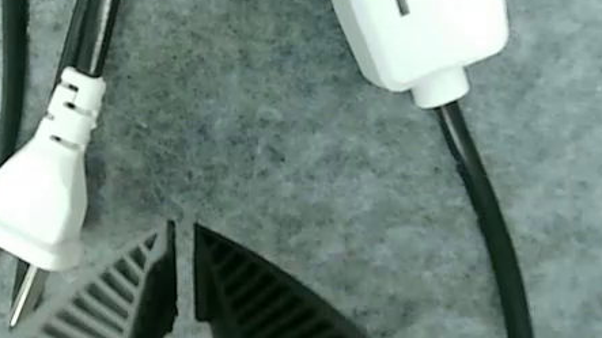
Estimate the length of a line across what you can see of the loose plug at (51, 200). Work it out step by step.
Real size ≈ 1.7 cm
Endpoints: (3, 166), (82, 223)
Size in the image = √((82 - 3)² + (223 - 166)²) = 97 px
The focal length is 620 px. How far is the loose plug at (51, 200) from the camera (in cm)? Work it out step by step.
Distance from the camera = focal length × real size / size in the image = 620 × 1.7 / 97 = 10.9 cm
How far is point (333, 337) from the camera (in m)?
0.087
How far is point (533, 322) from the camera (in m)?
0.127
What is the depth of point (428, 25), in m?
0.105
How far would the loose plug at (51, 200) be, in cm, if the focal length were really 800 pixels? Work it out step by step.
Distance from the camera = focal length × real size / size in the image = 800 × 1.7 / 97 = 14.0 cm
